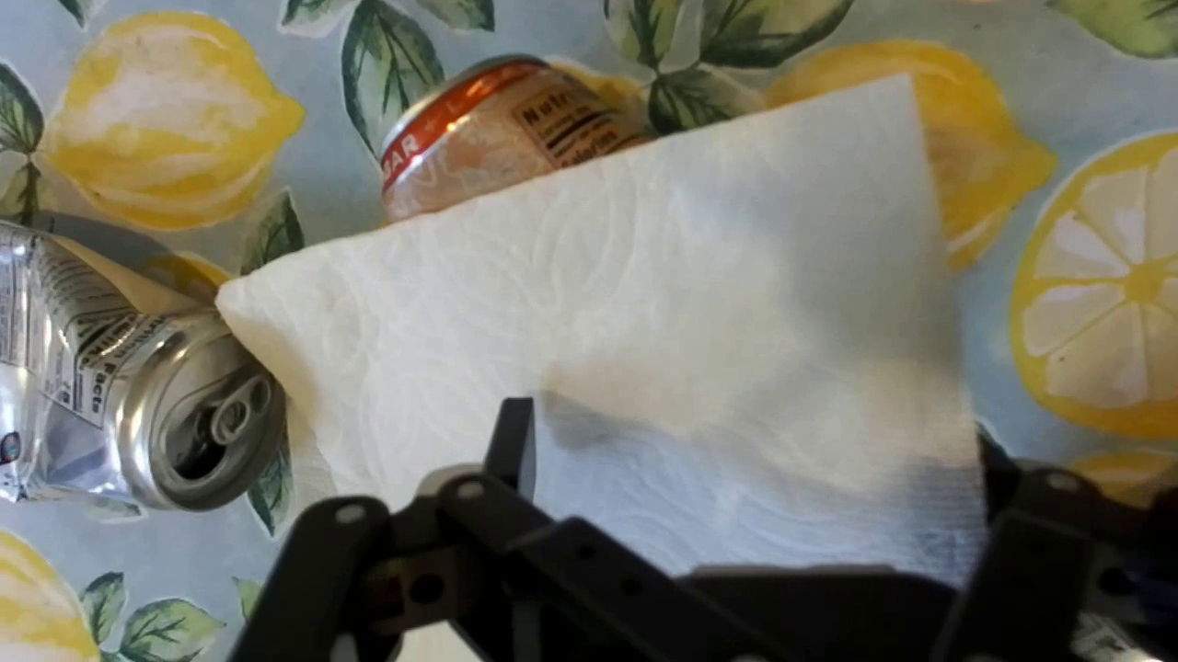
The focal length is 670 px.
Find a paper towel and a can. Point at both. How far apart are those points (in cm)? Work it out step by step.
Paper towel: at (693, 288), depth ≈ 13.8 cm
Can: at (513, 122), depth ≈ 15.0 cm
Offset in the image plane ≈ 5.4 cm
Depth offset = 15.0 - 13.8 = 1.2 cm
Total distance = √(offset in the image plane² + depth offset²) = √(5.4² + 1.2²) = 5.5 cm
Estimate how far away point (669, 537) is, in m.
0.157
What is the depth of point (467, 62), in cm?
20.2
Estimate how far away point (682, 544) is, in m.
0.156
